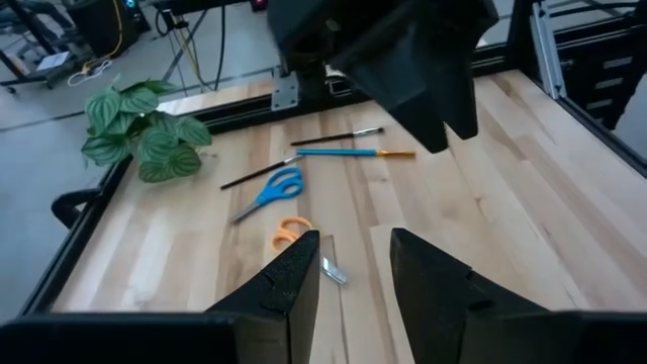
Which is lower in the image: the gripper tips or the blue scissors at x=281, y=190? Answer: the gripper tips
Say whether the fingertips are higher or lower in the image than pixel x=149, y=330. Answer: higher
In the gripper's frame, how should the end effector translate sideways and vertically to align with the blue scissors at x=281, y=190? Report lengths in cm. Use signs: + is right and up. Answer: (-7.5, -11.0)
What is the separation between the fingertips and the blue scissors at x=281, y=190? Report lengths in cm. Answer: 36.1
